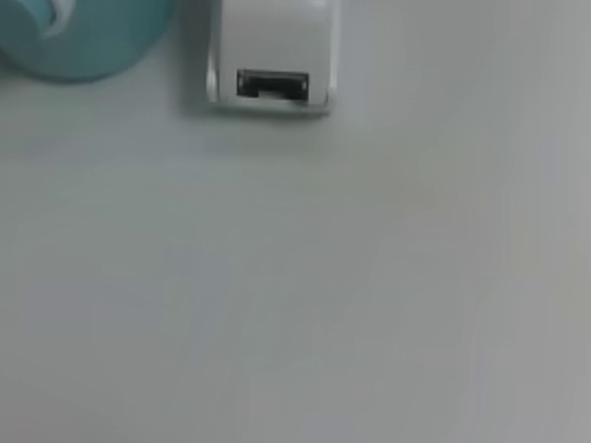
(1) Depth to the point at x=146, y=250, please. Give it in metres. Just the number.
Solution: 0.412
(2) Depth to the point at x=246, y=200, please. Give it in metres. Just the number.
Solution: 0.423
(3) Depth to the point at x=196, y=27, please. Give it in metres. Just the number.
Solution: 0.458
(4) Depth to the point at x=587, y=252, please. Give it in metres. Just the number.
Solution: 0.416
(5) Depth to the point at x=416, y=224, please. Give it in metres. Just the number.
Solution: 0.420
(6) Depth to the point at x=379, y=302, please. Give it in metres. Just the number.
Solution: 0.405
